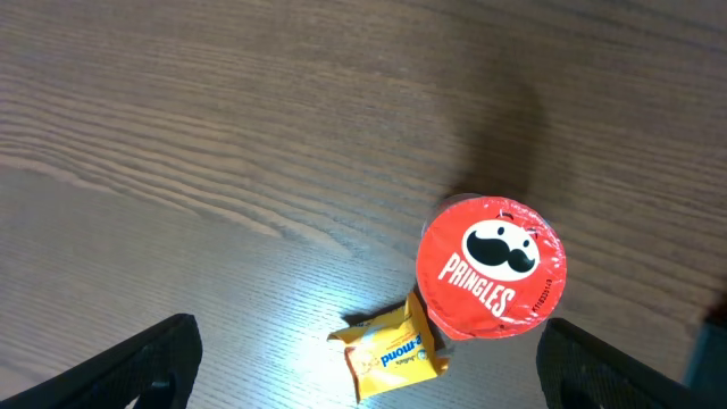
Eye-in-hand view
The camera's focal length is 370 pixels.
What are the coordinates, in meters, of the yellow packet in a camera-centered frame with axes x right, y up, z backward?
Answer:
(0.017, -0.105, -0.262)
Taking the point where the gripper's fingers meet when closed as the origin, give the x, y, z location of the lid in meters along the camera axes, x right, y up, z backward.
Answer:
(0.062, 0.007, -0.086)
